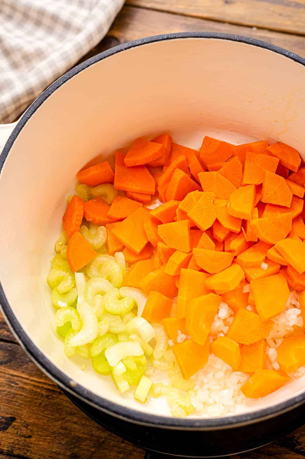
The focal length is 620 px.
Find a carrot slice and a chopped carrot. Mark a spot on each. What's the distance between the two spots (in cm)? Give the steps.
Carrot slice: at (189, 289), depth ~ 39.8 cm
Chopped carrot: at (201, 316), depth ~ 38.8 cm
Difference across the image ~ 1.7 cm
Depth difference = 39.8 - 38.8 = 1.0 cm
Distance = sqrt(difference across the image**2 + depth difference**2) = sqrt(1.7**2 + 1.0**2) = 2.0 cm
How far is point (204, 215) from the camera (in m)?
0.41
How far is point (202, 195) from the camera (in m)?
0.41
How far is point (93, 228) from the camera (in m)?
0.44
